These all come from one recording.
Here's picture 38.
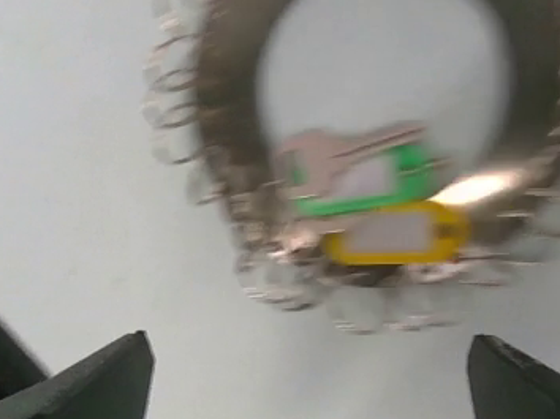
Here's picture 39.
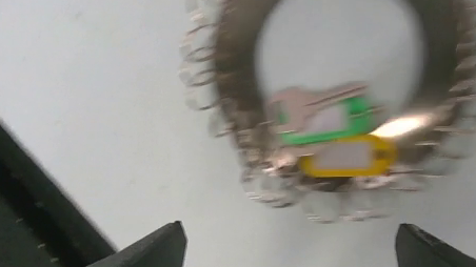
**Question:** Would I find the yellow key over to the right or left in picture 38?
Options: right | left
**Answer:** right

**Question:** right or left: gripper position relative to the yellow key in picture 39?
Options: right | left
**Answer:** left

